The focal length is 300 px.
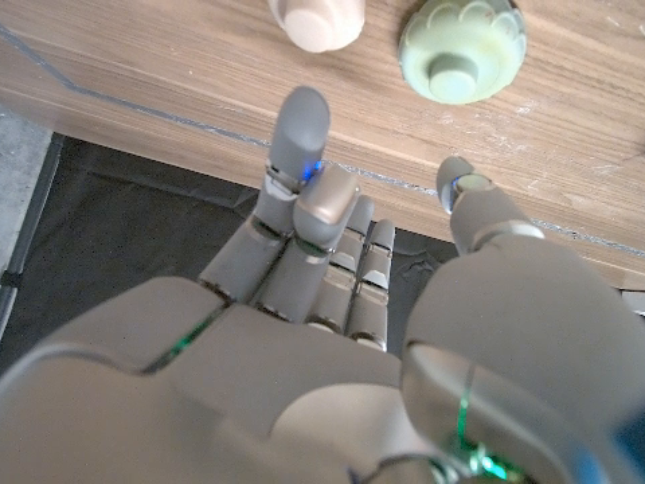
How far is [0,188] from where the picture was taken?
1.887 feet

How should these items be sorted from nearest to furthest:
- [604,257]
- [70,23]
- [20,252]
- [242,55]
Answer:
[242,55], [70,23], [604,257], [20,252]

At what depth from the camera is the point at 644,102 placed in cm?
16.2

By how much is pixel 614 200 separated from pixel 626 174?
6.2cm

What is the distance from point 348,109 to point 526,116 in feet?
0.44

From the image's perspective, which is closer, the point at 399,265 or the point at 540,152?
the point at 540,152

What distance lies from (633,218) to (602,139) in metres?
0.18

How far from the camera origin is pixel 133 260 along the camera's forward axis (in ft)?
2.02

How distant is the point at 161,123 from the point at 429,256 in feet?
1.73

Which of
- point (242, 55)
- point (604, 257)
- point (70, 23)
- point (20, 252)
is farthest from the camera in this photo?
point (20, 252)

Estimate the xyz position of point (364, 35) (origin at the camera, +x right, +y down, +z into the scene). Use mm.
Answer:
(26, -113, 180)

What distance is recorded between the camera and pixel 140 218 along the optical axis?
0.62 m

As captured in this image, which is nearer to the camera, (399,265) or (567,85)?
(567,85)

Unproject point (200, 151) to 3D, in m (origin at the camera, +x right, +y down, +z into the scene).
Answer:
(-0.184, -0.128, 0.483)

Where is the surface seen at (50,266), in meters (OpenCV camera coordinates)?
(-0.511, 0.045, 0.615)

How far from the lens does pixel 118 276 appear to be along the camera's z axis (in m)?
0.61

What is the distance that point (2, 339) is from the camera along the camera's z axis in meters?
0.60

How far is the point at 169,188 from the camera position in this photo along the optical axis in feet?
2.04

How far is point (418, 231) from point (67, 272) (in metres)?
0.69

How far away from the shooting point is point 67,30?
10.51 inches

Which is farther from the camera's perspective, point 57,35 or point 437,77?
point 57,35

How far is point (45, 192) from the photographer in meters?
0.63

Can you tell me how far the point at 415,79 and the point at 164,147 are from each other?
0.46 meters
